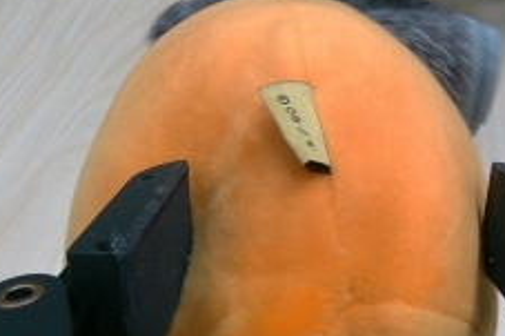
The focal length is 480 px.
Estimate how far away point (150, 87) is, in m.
0.104
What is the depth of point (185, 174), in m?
0.091
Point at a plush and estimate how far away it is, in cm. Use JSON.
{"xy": [292, 252], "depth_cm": 8.8}
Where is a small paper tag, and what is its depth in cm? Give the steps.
Position in the image: (296, 123)
Opposite edges: (281, 82), (326, 172)
Span in the image = sqrt((326 - 281)^2 + (172 - 82)^2) = 101 px
True span ≈ 2.0 cm
Depth = focal length * true span / span in the image = 480 * 2.0 / 101 = 9.5 cm
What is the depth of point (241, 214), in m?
0.093
